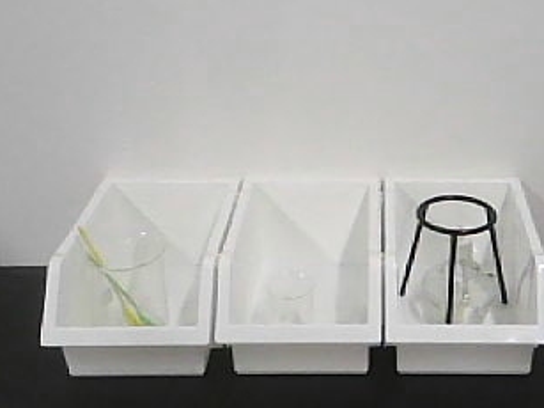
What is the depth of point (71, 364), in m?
0.839
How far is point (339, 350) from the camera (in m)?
0.826
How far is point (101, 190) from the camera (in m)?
0.985
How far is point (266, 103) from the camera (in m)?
0.957
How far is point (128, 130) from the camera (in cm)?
96.3
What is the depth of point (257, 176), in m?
0.985
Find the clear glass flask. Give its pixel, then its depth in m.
(475, 304), 0.910 m
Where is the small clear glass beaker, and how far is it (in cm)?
(291, 288), 97.2 cm
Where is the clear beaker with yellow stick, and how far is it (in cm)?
(135, 277), 98.9 cm
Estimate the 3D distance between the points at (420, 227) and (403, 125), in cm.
12.0
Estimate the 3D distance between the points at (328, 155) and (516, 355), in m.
0.314
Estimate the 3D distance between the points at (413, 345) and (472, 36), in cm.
33.4
